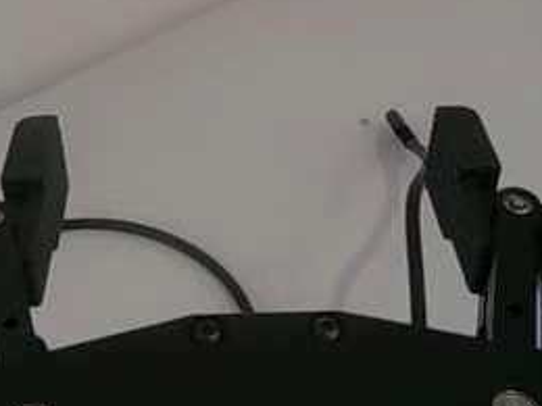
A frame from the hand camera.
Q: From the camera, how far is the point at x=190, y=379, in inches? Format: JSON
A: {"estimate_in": 4.6}
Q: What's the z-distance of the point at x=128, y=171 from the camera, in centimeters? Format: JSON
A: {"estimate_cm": 42.8}
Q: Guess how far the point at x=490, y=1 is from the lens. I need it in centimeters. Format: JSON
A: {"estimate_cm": 48.1}
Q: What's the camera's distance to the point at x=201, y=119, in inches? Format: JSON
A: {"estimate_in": 17.9}
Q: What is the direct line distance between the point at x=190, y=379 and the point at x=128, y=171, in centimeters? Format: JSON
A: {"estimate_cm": 32.0}
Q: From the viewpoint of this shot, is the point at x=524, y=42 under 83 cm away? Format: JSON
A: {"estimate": true}
